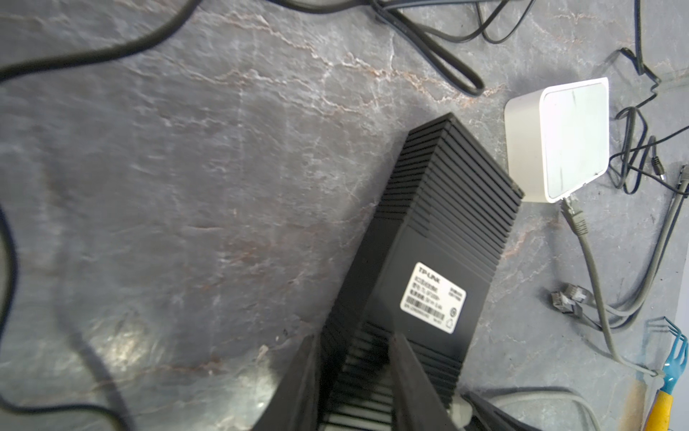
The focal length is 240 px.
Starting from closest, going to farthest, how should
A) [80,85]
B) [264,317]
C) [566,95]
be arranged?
[80,85]
[264,317]
[566,95]

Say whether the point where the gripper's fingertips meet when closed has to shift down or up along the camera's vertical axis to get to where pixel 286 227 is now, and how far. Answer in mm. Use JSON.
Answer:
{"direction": "up", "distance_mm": 45}

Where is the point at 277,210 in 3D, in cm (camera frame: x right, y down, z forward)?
(-3.0, -0.1, 10.1)

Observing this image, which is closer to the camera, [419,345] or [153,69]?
[153,69]

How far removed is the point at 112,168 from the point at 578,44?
0.327 metres

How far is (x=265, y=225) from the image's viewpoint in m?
0.099

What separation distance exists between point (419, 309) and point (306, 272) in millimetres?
51

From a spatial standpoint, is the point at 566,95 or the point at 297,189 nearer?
the point at 297,189

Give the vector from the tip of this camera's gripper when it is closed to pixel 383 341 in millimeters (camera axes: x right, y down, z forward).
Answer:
(14, -4, 1)

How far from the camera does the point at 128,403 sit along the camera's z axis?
0.083 m

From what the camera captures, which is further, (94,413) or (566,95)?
(566,95)

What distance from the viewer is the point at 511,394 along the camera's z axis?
19.7cm

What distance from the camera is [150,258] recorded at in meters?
0.082

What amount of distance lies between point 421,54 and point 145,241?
147mm

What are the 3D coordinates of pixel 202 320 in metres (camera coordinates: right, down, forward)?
(-0.055, 0.038, 0.091)

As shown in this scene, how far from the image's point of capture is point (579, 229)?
0.206 m

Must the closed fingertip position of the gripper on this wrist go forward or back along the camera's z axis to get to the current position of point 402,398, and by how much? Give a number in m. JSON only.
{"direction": "back", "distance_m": 0.025}

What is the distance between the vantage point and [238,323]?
0.097 m

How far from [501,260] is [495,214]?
2.99 inches

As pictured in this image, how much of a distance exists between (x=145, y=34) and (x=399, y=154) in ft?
0.346

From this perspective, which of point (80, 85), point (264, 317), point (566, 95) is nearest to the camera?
point (80, 85)

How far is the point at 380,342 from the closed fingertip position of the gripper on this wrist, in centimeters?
1.3

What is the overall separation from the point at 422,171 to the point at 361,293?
0.053 meters

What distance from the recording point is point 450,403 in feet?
0.376

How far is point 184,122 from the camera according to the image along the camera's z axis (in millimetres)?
84

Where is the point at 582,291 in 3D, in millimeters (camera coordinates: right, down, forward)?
(217, 69, 225)

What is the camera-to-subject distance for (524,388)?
0.207 metres
